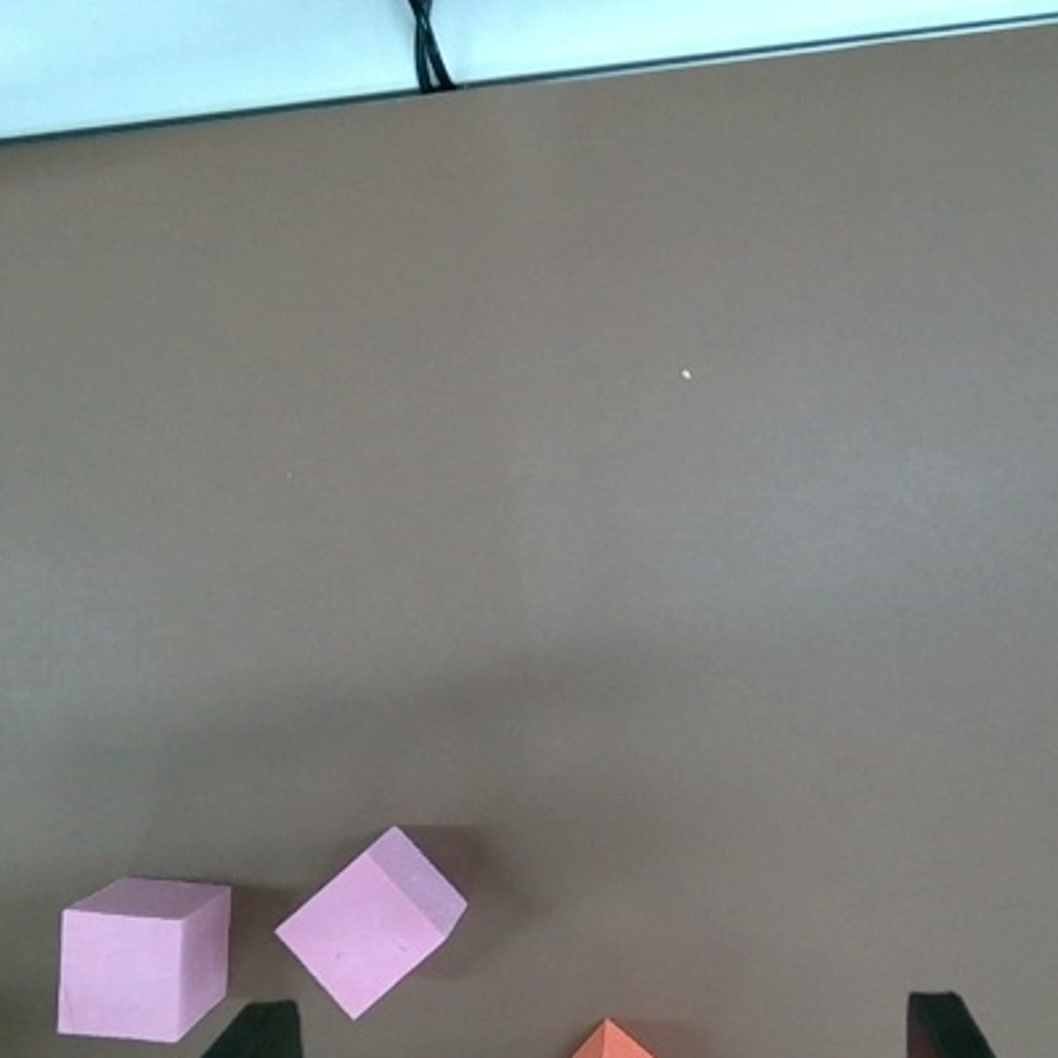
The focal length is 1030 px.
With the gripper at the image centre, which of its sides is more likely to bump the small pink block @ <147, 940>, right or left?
Left
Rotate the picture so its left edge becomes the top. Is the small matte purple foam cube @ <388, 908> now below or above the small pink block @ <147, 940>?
Below
